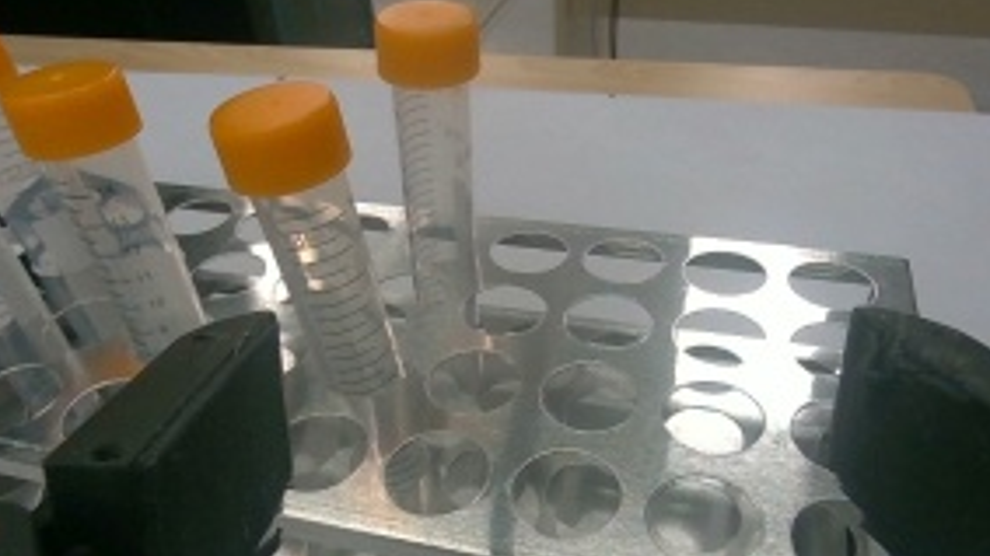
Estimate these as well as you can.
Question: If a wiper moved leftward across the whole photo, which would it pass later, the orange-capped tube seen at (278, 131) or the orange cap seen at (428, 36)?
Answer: The orange-capped tube

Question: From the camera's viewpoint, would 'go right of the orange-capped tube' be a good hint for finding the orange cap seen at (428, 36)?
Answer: Yes

